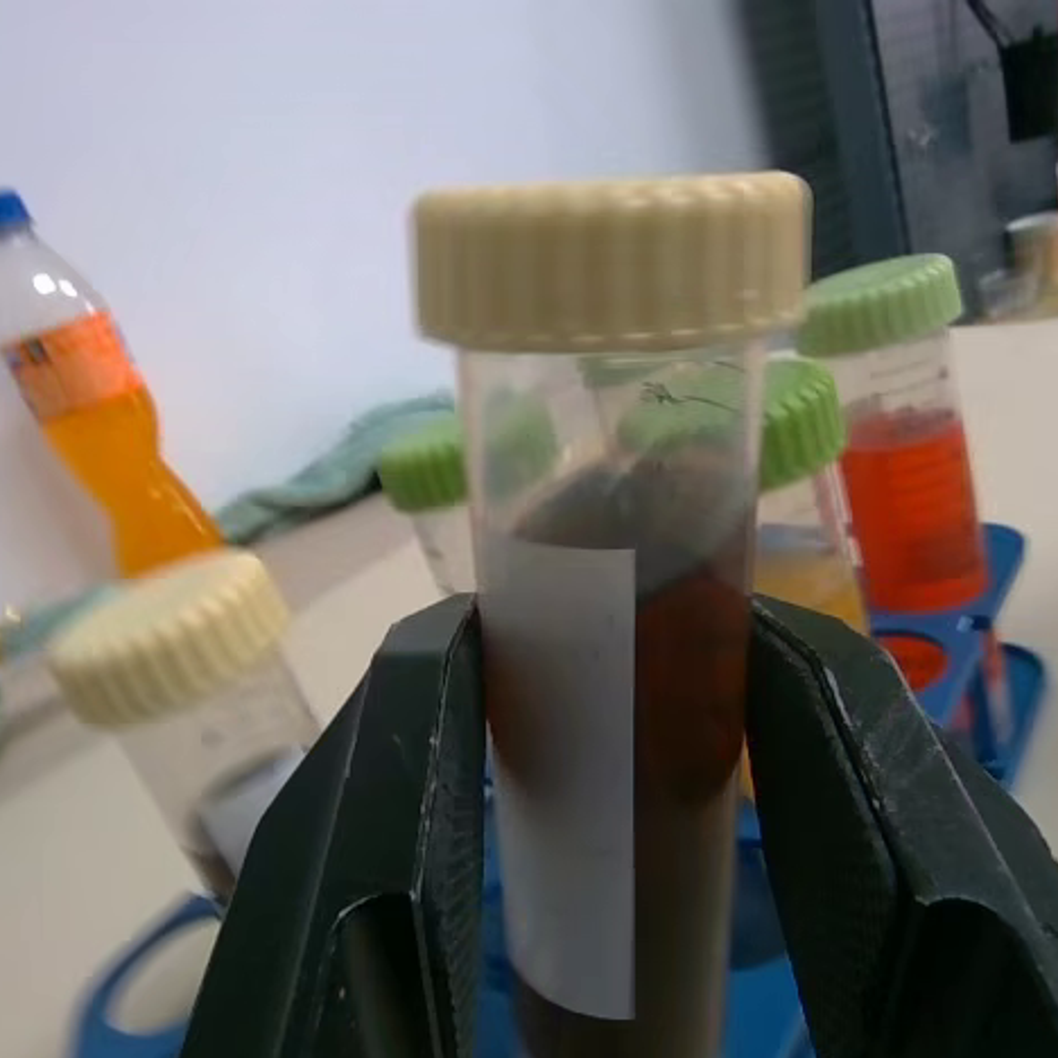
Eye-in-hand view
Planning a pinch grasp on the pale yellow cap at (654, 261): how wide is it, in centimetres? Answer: Approx. 1.2cm.
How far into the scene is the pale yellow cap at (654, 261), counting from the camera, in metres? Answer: Approx. 0.066m.
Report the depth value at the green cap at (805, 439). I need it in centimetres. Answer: Approx. 13.4cm.
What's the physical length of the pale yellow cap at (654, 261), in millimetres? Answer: Approx. 33mm.
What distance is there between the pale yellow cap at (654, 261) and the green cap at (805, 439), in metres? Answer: Approx. 0.076m.
